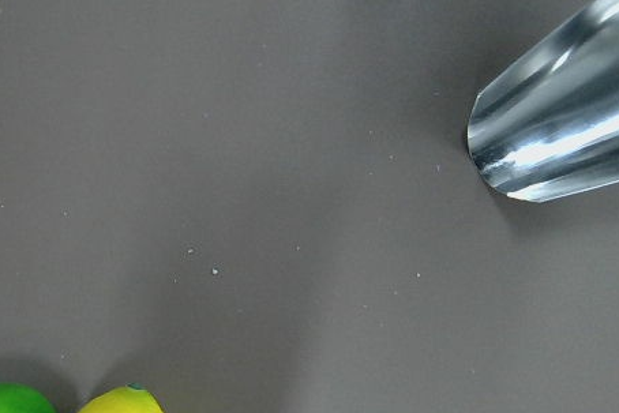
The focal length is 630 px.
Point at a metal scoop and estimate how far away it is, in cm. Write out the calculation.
Pixel: (591, 111)
Edge pixels: (569, 20), (616, 182)
Span in pixels = √((616 - 569)² + (182 - 20)²) = 169 px
Actual span ≈ 9.0 cm
Depth = focal length · actual span / span in pixels = 630 · 9.0 / 169 = 33.6 cm
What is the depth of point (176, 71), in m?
0.385
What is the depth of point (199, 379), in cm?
37.5
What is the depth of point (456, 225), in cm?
36.1
